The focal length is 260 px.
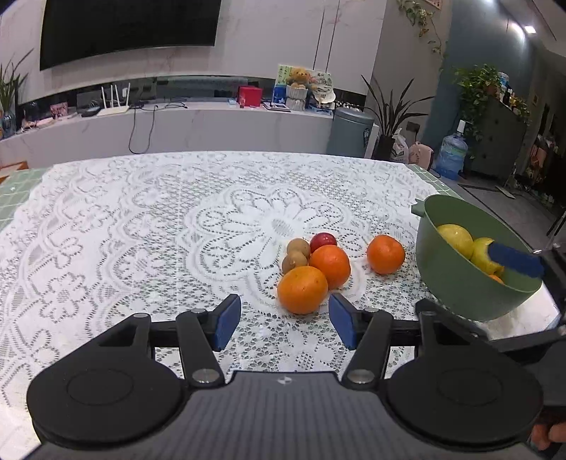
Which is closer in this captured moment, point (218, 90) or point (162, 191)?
point (162, 191)

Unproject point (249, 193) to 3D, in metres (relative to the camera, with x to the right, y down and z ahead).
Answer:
(-0.053, -0.066, 0.405)

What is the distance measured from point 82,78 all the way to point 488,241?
6.799ft

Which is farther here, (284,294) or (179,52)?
(179,52)

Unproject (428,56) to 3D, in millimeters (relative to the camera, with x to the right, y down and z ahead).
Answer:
(1273, -1577, 1659)

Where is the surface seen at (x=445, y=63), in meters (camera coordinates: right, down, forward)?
(1.498, -1.602, 1.704)

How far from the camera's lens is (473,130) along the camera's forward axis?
6.448 feet

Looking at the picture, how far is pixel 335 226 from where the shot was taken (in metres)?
0.367

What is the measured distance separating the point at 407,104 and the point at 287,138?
41.25 inches

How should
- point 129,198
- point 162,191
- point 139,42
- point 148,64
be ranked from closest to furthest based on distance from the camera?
point 129,198, point 162,191, point 139,42, point 148,64

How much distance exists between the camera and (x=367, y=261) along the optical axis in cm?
31.6

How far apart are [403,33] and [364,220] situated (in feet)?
7.030

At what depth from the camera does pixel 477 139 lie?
2.002m

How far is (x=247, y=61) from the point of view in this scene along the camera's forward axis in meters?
1.443

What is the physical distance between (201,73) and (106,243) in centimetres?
158.9

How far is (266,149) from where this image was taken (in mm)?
1608

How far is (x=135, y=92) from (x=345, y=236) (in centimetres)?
167.8

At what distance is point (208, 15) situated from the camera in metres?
1.102

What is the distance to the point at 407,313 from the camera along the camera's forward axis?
255mm

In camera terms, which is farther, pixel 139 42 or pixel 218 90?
pixel 218 90

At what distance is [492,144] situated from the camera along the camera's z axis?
209.5 cm

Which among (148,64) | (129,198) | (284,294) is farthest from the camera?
(148,64)

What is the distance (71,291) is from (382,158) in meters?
2.142
